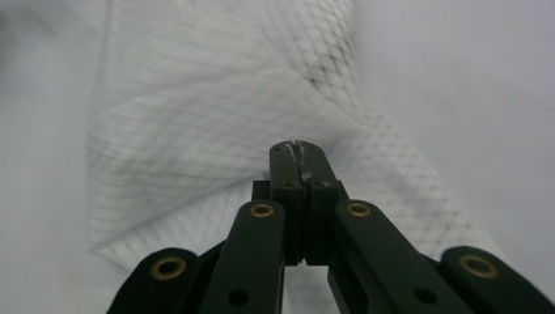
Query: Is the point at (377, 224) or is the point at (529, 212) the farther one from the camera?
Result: the point at (529, 212)
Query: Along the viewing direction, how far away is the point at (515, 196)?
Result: roughly 12 centimetres
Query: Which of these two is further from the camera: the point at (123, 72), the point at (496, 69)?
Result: the point at (123, 72)
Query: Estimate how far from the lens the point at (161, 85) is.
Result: roughly 19 centimetres
